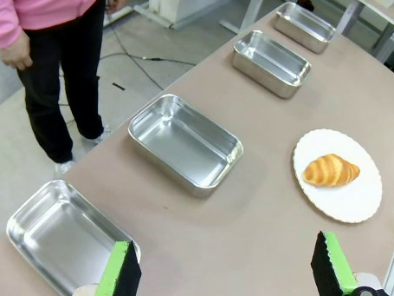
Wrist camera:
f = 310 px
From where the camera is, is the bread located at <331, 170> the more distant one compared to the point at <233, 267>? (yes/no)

Yes

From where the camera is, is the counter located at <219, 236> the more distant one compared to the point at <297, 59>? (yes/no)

No

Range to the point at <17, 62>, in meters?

0.747 m

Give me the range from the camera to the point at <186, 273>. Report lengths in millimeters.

459 mm

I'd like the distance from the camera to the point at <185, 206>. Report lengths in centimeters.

52.2 cm

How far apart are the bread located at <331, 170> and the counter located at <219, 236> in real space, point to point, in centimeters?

25.3 cm

